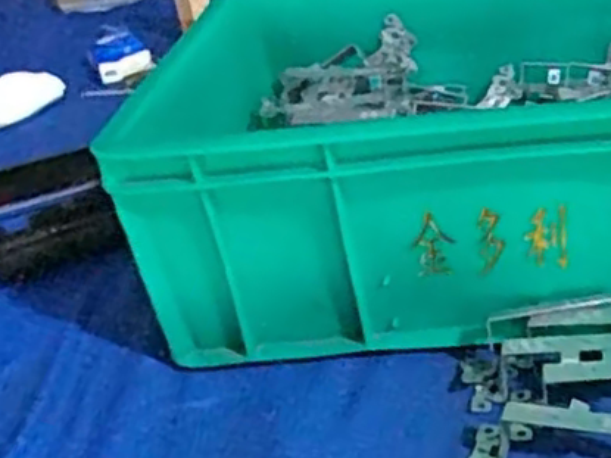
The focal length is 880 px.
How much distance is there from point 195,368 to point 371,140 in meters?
0.19

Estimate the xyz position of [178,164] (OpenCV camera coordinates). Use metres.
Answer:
(-0.060, -0.033, 0.461)

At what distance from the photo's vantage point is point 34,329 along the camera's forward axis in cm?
60.5

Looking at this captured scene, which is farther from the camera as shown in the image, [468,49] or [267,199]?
[468,49]

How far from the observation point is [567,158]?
1.396 feet

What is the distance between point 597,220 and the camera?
0.45 metres

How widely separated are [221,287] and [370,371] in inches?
3.70

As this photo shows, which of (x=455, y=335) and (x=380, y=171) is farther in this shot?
(x=455, y=335)

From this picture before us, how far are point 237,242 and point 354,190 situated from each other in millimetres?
73

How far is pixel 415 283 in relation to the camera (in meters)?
0.49

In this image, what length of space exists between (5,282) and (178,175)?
24.2 centimetres

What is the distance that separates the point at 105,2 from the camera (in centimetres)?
117.2

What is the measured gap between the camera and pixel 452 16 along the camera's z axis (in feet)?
2.20

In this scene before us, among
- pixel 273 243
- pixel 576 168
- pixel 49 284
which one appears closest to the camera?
pixel 576 168

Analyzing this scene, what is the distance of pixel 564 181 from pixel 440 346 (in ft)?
0.41

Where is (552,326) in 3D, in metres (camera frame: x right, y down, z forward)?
(0.131, 0.052, 0.457)

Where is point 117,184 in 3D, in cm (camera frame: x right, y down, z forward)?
(-9.0, -2.4, 47.1)

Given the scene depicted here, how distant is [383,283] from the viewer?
0.49 m

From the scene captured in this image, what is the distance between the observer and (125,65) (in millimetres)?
939

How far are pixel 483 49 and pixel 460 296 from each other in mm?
265

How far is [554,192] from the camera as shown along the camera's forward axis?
0.44 m

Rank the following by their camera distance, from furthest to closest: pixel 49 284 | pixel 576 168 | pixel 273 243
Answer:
pixel 49 284 > pixel 273 243 > pixel 576 168

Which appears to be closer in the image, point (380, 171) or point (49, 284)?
point (380, 171)
